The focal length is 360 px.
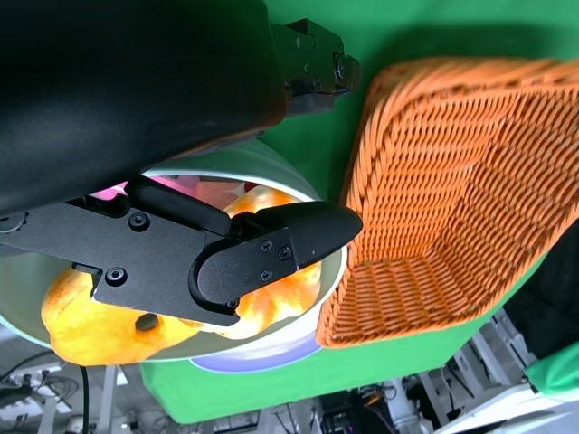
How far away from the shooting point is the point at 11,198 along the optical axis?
0.208 feet

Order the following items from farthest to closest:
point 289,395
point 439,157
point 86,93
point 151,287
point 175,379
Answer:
point 289,395
point 175,379
point 439,157
point 151,287
point 86,93

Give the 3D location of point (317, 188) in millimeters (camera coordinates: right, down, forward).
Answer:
(18, -25, 311)

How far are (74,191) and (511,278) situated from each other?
1.176 ft

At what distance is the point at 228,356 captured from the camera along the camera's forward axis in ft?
1.639

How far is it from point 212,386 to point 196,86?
63.9cm

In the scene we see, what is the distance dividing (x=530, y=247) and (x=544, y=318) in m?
0.766

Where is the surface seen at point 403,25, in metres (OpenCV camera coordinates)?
(0.068, -0.121, 0.222)

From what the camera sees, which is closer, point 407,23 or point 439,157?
point 407,23

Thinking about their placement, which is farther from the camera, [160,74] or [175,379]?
[175,379]

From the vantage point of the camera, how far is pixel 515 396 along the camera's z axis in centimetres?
107.7

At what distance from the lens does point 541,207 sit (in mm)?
284

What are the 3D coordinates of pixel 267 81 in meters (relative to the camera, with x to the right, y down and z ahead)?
(-0.008, -0.036, 0.095)

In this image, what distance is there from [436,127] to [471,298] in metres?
0.198

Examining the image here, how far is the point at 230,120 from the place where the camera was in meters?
0.086

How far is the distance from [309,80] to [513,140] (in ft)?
0.740

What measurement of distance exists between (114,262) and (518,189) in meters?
0.311

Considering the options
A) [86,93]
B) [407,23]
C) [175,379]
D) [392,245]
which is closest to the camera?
[86,93]

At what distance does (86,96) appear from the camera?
6.3 cm

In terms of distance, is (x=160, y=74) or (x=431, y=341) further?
(x=431, y=341)

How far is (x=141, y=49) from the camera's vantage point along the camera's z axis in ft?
0.227

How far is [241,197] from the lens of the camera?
0.184 metres

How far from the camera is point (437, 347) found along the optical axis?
701 millimetres
